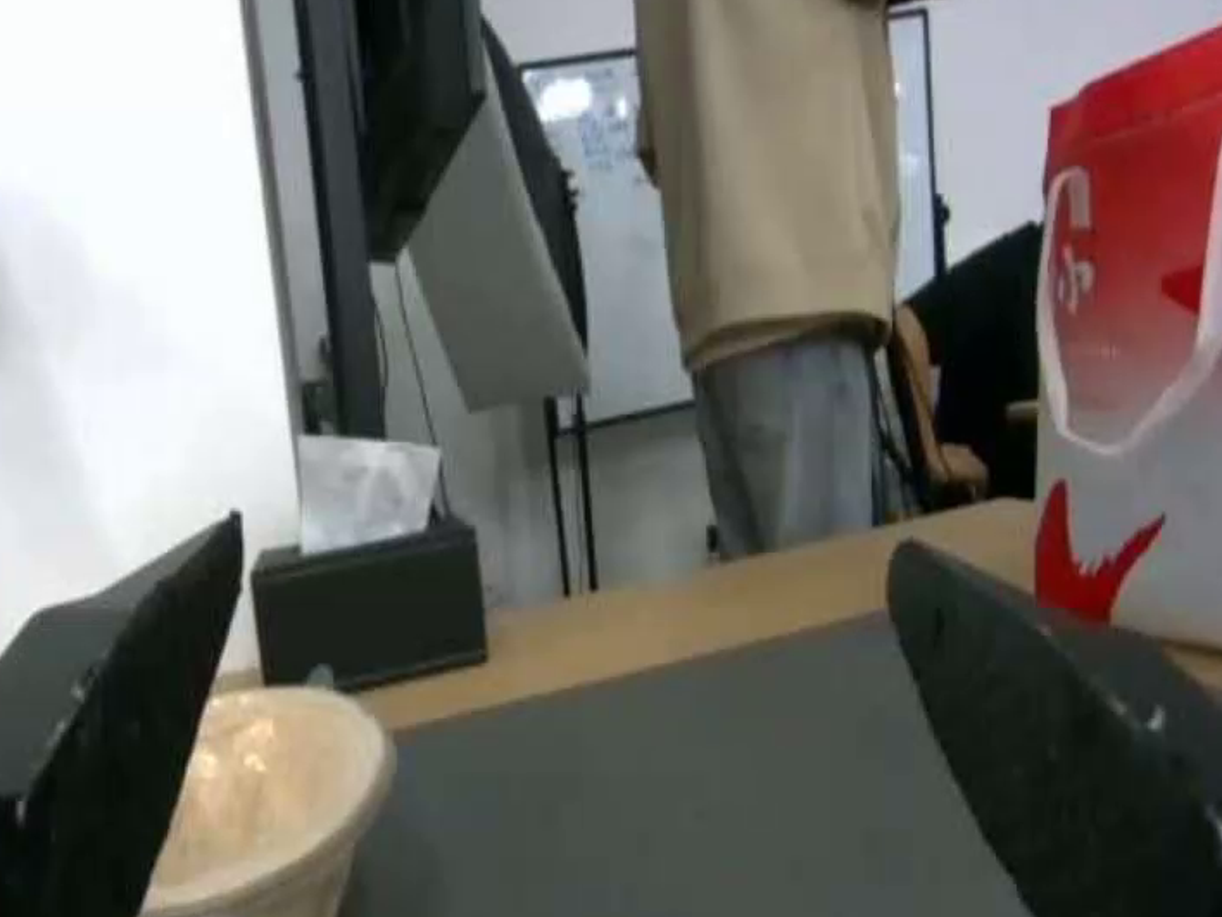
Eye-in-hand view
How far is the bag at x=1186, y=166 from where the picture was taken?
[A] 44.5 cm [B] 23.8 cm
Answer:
A
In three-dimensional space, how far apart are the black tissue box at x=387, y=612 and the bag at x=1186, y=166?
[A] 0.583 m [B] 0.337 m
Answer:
A
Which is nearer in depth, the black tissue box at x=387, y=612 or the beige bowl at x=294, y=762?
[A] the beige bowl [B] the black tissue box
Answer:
A
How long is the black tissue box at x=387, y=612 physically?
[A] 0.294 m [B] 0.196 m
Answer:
B
